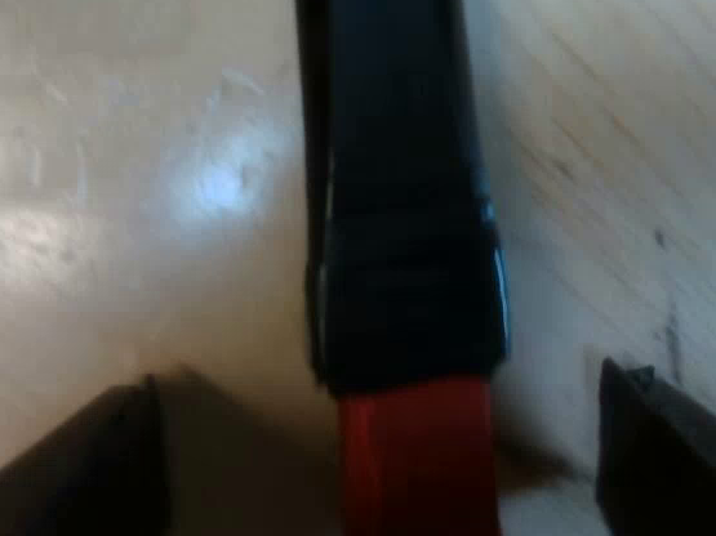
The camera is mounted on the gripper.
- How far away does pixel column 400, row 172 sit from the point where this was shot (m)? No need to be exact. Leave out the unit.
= 0.09
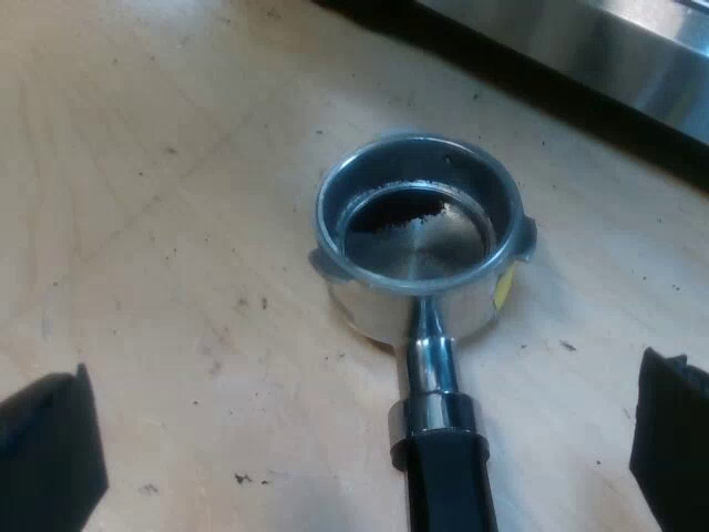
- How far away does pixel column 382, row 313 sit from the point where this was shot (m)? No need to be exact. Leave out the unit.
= 0.19
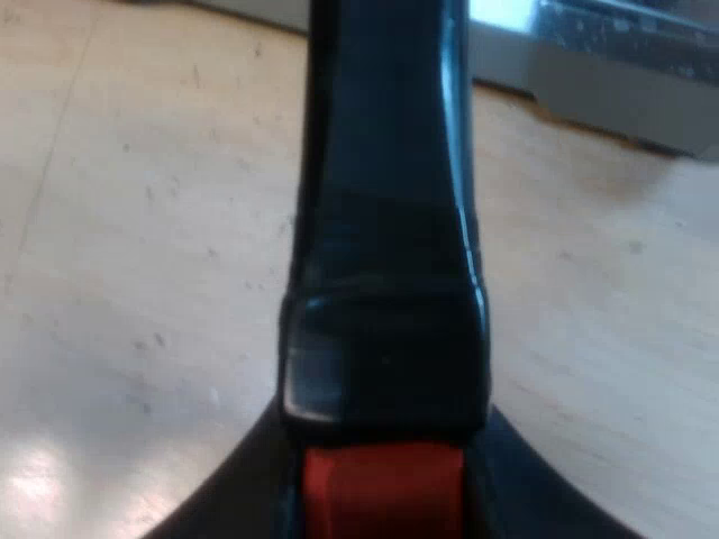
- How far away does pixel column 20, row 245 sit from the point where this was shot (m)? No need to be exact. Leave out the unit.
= 0.27
